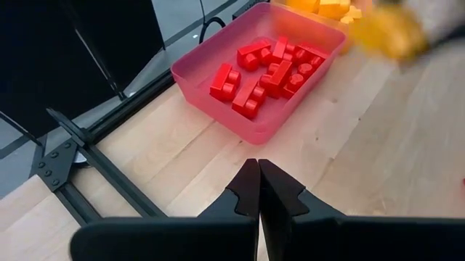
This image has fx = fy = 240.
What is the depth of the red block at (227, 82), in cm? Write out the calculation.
True span ~ 4.3 cm
Edges: (214, 77), (237, 87)
Apparent span = sqrt((237 - 214)**2 + (87 - 77)**2) = 25 px
Distance from the camera = focal length * true span / apparent span = 240 * 4.3 / 25 = 41.3 cm
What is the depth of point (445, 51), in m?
0.47
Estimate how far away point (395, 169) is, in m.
0.34
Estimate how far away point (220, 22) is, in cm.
166.9
